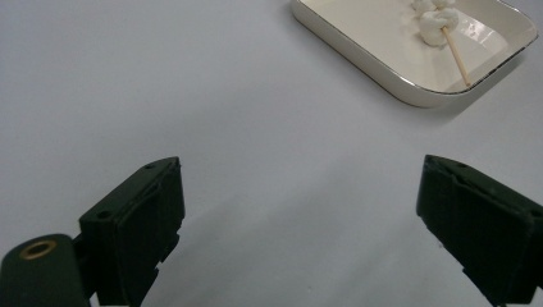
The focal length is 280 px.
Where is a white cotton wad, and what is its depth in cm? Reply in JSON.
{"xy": [438, 19], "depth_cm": 21.0}
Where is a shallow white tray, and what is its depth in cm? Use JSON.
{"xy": [368, 28], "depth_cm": 21.3}
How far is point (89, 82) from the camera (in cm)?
15.8
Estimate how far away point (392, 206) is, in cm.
13.4
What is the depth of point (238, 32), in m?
0.197
